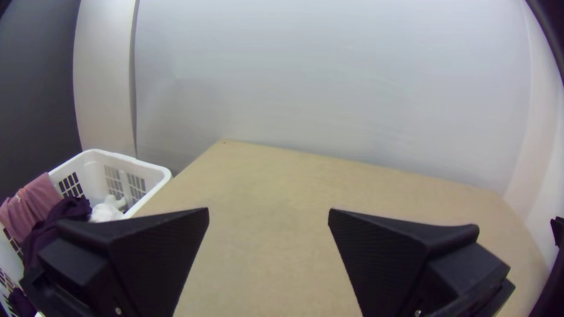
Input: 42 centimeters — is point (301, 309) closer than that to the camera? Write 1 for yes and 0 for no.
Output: 1
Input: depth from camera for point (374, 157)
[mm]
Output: approximately 574 millimeters
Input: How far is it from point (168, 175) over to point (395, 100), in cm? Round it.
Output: approximately 64 centimeters
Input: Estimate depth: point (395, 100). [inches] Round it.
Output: approximately 19 inches
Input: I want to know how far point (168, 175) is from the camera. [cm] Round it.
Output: approximately 41 centimeters
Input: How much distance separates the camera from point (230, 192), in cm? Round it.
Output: approximately 38 centimeters
